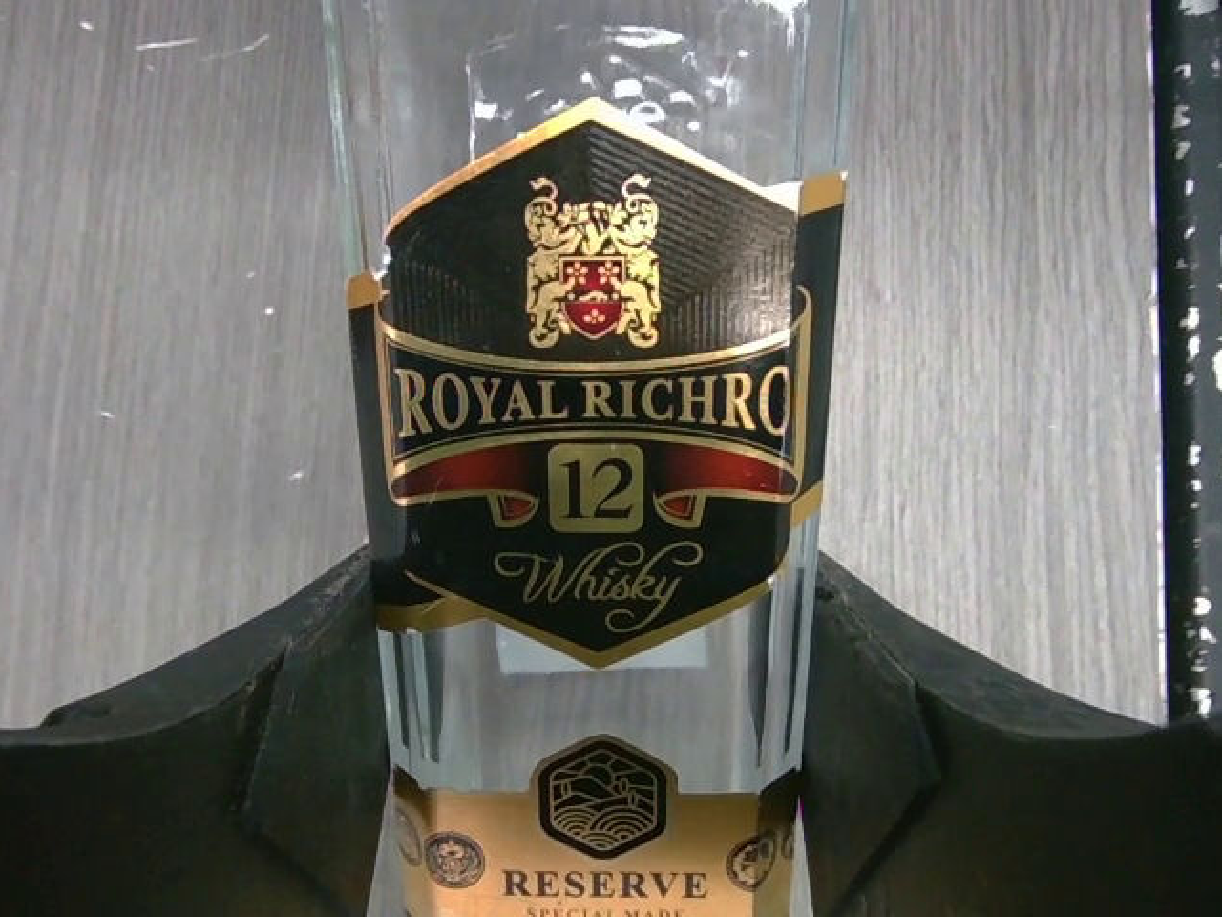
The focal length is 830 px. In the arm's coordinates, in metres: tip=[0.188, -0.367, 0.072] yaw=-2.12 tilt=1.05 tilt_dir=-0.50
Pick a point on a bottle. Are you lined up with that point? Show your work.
Bottle: pixel (585, 138)
Spot straight below the gripper: (591, 562)
Error right in the picture: about 0.005 m
Error up in the picture: about 0.047 m
Picture right, in the arm's axes = (cos(yaw), sin(yaw)) = (cos(-2.12), sin(-2.12)) = (-0.522, -0.853)
Picture up, in the arm's axes = (-sin(yaw), cos(yaw)) = (0.853, -0.522)
Move = error right * picture right + error up * picture up = 0.005 * (-0.522, -0.853) + 0.047 * (0.853, -0.522) = (0.037, -0.029) m
Goal = tip + move = (0.188, -0.367) + (0.037, -0.029) = (0.225, -0.396) m
Distance to move = sqrt(0.037^2 + (-0.029)^2) = 0.047 m
Lined up (within 0.02 m)? 0.047 >= 0.02, so no
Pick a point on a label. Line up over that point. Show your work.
Label: pixel (590, 323)
Spot straight below the gripper: (591, 562)
Error right in the picture: about 0.005 m
Error up in the picture: about 0.026 m
Picture right, in the arm's axes = (cos(yaw), sin(yaw)) = (cos(-2.12), sin(-2.12)) = (-0.522, -0.853)
Picture up, in the arm's axes = (-sin(yaw), cos(yaw)) = (0.853, -0.522)
Move = error right * picture right + error up * picture up = 0.005 * (-0.522, -0.853) + 0.026 * (0.853, -0.522) = (0.020, -0.018) m
Goal = tip + move = (0.188, -0.367) + (0.020, -0.018) = (0.208, -0.385) m
Distance to move = sqrt(0.020^2 + (-0.018)^2) = 0.027 m
Already lined up (within 0.02 m)? 0.027 >= 0.02, so no
